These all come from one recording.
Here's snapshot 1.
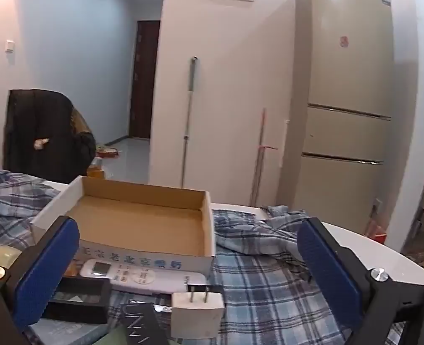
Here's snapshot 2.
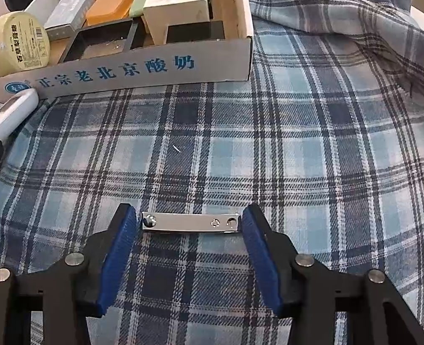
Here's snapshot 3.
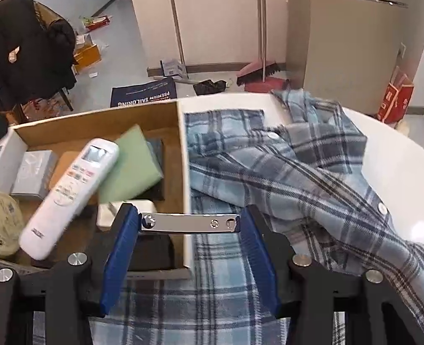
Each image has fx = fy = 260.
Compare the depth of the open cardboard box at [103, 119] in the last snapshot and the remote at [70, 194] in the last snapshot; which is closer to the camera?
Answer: The remote is the nearer one.
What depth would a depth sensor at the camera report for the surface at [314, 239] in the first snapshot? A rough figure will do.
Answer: About 0.10m from the camera.
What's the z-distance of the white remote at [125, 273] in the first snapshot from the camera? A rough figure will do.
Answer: Roughly 0.27m from the viewpoint.
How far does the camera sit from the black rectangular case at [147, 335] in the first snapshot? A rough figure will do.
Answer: Around 0.19m.
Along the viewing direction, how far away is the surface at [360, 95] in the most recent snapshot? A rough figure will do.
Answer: About 1.19m.
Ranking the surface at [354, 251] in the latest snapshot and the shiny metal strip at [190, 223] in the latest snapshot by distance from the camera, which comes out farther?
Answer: I think the surface at [354, 251] in the latest snapshot.
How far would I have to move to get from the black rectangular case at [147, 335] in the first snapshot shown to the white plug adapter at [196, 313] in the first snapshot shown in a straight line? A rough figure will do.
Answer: It comes to 0.05m.
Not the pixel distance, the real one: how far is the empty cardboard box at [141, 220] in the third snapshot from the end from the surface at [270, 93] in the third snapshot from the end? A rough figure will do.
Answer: It comes to 1.46m.
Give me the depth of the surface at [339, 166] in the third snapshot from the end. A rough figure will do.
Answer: 1.26m.
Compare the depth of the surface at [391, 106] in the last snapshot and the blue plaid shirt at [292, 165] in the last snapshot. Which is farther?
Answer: I think the surface at [391, 106] in the last snapshot.
